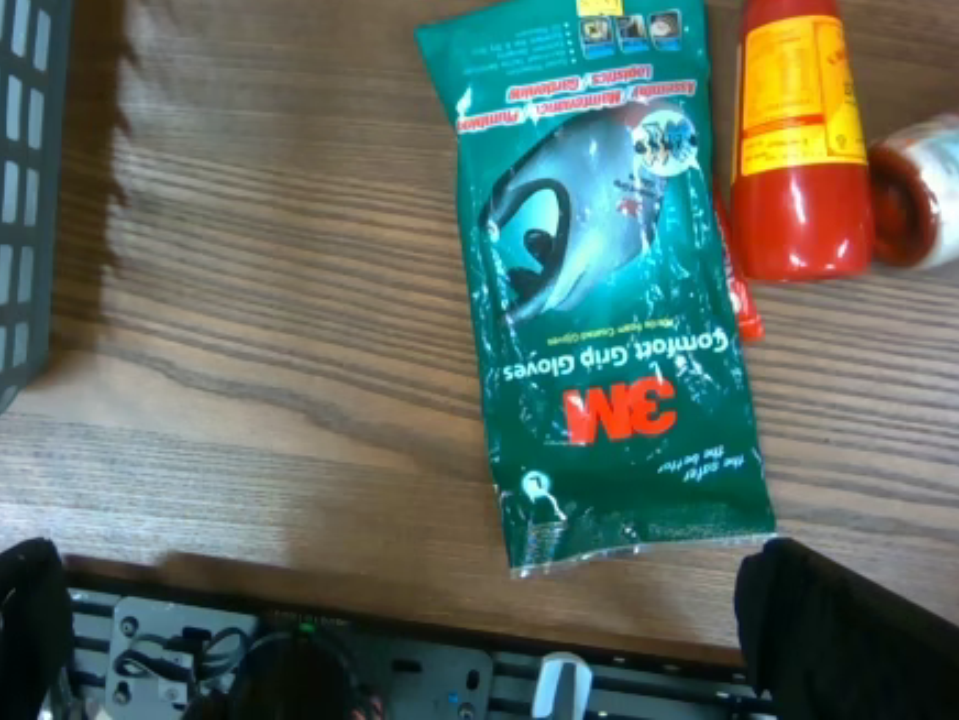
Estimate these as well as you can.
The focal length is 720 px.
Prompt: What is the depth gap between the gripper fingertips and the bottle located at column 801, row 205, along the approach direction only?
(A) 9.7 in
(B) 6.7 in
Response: A

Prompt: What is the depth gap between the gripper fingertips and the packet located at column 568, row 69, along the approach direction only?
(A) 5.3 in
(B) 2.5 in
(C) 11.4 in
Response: C

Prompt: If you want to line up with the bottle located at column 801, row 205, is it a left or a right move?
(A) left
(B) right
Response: B

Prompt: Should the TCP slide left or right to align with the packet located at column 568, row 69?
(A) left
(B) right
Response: B

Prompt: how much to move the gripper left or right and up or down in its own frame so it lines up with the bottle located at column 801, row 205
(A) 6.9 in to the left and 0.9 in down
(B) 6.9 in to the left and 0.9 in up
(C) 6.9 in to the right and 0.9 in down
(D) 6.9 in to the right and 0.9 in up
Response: C

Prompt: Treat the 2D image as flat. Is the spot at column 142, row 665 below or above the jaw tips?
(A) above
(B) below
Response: B

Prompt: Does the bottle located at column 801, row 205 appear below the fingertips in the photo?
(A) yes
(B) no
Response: B

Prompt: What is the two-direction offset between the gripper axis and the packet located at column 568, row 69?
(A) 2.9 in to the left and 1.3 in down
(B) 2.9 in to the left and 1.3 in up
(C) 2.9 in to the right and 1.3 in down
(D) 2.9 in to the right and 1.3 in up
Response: D

